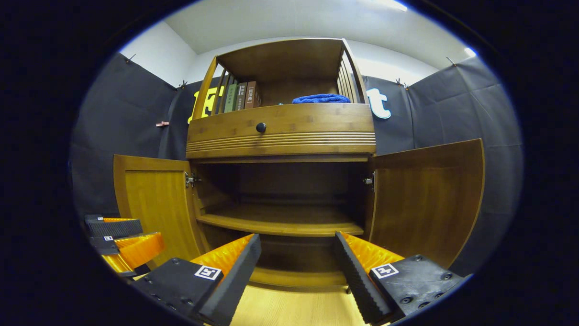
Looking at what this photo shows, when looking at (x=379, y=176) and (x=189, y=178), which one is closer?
(x=379, y=176)

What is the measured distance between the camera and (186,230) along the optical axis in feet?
1.205

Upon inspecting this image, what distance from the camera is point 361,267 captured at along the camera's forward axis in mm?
68

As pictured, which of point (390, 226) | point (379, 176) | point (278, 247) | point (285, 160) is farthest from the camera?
point (278, 247)

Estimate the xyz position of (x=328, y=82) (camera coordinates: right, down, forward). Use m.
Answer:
(0.221, -0.534, 0.762)

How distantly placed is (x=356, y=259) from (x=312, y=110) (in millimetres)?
364

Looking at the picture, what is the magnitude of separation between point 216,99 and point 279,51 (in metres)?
0.363

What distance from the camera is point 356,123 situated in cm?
34.7

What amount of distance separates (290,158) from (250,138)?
0.117 m

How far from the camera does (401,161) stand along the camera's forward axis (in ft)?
0.718

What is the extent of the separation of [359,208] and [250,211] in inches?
16.11

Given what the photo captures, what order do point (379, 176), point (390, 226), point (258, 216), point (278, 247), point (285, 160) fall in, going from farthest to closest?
point (278, 247)
point (258, 216)
point (285, 160)
point (379, 176)
point (390, 226)

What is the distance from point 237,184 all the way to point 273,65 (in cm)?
69.5

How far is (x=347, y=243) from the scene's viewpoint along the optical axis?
109 millimetres

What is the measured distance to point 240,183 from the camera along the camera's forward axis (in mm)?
752

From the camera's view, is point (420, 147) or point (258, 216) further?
point (420, 147)

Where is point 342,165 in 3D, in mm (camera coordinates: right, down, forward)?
(255, 15, 709)

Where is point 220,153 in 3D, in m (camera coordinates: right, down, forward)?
(-0.187, -0.030, 0.388)

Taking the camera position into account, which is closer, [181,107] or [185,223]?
[185,223]

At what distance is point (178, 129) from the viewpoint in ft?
2.747

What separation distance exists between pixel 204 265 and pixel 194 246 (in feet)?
1.544

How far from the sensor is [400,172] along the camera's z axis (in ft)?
0.730

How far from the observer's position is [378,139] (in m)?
0.889
